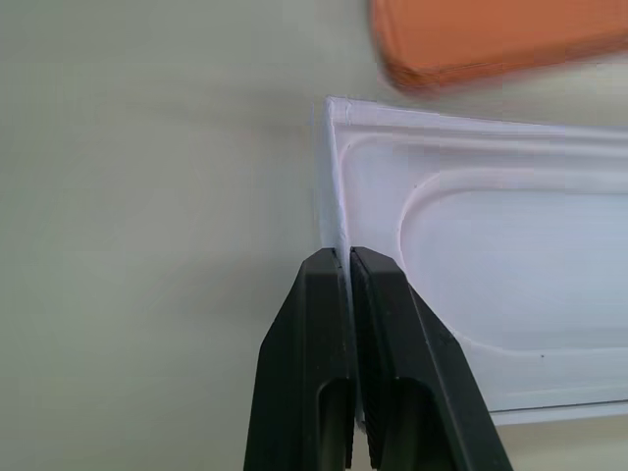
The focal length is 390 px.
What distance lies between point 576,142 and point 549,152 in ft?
0.033

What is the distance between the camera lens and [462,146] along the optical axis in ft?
0.397

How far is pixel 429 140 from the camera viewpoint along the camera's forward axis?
119mm

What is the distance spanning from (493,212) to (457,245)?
0.018m

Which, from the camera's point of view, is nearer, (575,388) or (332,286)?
(332,286)

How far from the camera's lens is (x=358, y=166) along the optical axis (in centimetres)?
11.2

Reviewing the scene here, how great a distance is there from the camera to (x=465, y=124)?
12.1cm

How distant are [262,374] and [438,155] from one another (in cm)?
8.7

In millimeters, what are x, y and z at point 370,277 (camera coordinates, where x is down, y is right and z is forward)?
(8, 12, 74)

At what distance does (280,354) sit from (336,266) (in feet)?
0.077

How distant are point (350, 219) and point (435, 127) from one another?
0.041 m

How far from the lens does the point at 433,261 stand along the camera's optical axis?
0.108 m

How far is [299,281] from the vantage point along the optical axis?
7.6cm

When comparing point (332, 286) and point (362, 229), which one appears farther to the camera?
point (362, 229)

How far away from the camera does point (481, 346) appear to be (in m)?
0.099

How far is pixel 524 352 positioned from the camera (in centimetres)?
10.0

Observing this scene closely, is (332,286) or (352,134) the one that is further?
(352,134)

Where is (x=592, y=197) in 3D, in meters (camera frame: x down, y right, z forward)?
(-0.012, 0.094, 0.127)

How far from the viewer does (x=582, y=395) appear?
10.0cm

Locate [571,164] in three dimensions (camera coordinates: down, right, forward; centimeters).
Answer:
(-2.4, 8.7, 12.7)

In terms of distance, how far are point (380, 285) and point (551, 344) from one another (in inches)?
2.52
